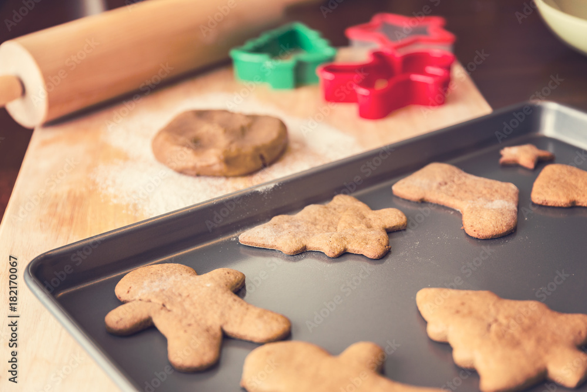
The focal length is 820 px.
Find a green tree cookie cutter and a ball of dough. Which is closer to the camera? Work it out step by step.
Green tree cookie cutter: at (283, 57), depth ≈ 69.6 cm
Ball of dough: at (220, 143), depth ≈ 52.9 cm
Comparison: 52.9 < 69.6
Closer: ball of dough
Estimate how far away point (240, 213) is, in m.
0.476
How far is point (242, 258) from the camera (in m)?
0.456
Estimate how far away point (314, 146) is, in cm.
56.5
